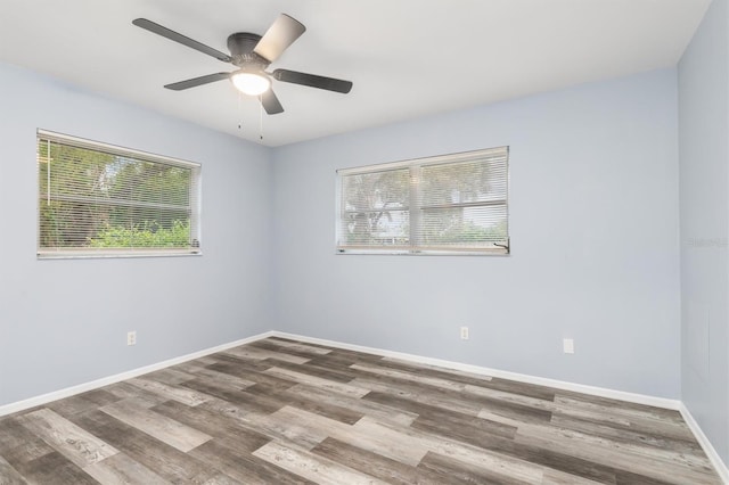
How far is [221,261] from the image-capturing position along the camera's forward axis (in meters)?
4.16

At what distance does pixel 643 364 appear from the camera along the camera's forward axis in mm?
2758

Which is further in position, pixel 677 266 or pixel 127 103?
pixel 127 103

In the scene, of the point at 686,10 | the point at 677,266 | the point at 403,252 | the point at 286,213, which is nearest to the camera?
the point at 686,10

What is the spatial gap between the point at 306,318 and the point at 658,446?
3381 millimetres

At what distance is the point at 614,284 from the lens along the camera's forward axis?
2.85 meters

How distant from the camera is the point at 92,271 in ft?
10.1

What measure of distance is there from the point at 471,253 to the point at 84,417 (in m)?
3.23

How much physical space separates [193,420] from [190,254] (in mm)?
1849

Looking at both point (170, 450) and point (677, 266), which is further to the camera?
point (677, 266)

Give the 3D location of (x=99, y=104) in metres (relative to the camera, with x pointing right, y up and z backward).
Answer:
(-2.22, 1.16, -3.11)

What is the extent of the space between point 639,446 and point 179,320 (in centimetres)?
382

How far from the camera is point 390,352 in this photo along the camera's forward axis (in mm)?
3908

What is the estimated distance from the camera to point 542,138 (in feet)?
10.3

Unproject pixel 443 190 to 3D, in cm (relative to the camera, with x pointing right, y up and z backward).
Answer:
(78, 51, -367)

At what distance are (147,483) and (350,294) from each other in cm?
258

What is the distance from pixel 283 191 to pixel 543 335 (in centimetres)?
333

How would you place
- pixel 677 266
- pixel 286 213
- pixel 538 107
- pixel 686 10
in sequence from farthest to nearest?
pixel 286 213 → pixel 538 107 → pixel 677 266 → pixel 686 10

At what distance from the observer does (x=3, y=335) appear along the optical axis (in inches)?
101

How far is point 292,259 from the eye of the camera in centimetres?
464

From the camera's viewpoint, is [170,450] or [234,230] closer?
[170,450]

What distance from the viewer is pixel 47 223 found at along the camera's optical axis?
2.86 m

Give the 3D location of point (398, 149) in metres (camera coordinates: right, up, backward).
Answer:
(0.35, 0.97, -3.88)
